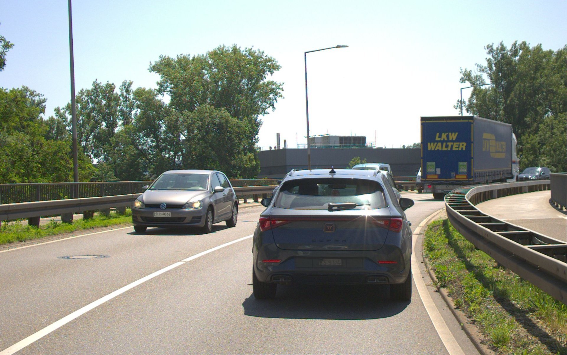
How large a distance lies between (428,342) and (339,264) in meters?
1.58

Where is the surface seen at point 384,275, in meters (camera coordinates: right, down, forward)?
(1.00, 0.99, 9.92)

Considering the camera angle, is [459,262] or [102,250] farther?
[102,250]

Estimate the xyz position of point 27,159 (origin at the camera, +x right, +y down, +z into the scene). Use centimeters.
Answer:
(-820, -46, 3270)

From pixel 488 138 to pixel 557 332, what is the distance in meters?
42.4

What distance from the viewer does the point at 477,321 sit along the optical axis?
30.6ft

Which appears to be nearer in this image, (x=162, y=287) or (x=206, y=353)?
(x=206, y=353)

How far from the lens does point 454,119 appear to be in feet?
158

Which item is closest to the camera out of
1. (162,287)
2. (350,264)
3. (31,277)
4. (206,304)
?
(350,264)

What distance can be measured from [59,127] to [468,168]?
21950 millimetres

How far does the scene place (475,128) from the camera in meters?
47.9

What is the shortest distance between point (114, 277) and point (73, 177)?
1938 cm

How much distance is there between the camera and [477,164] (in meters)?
47.6

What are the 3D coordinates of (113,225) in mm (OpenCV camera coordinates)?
(-4044, 1228, 24318)

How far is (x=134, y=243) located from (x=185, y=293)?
7706 millimetres

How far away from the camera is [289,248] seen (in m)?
9.92

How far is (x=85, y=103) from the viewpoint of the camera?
32.6 meters

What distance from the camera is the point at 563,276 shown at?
7218 mm

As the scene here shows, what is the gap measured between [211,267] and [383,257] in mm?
5715

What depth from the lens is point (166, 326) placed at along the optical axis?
9.52 metres

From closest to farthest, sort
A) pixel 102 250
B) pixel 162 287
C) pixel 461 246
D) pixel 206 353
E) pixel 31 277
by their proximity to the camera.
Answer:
pixel 206 353 < pixel 162 287 < pixel 31 277 < pixel 461 246 < pixel 102 250

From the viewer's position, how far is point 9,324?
9550 millimetres

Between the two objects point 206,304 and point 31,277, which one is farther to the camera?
point 31,277
